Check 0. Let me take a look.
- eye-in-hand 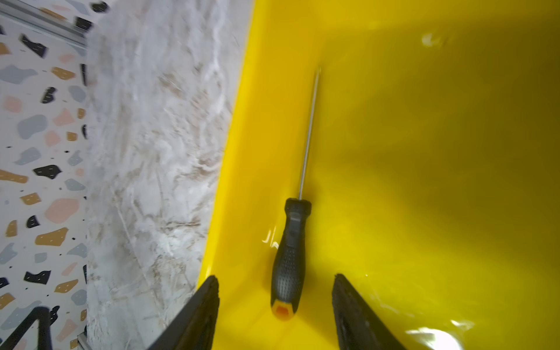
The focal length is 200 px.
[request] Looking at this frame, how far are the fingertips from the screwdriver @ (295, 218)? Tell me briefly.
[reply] Around 5.6 centimeters, I'd say.
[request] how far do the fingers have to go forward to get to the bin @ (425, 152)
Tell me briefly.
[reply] Something like 5.1 centimeters.
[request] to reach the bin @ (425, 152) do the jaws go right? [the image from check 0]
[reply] Yes
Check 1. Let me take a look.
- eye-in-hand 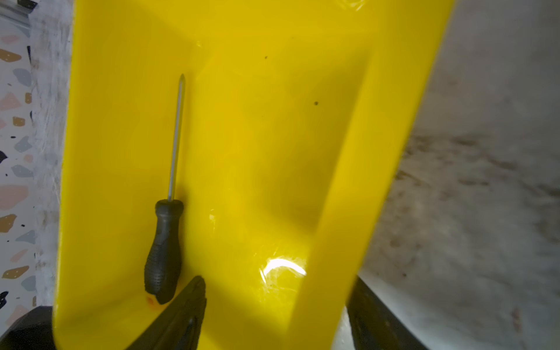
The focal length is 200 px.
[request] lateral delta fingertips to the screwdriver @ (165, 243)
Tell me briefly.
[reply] Probably 8.6 centimeters to the left.
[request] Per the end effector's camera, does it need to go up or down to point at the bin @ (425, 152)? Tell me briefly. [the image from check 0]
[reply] Up.
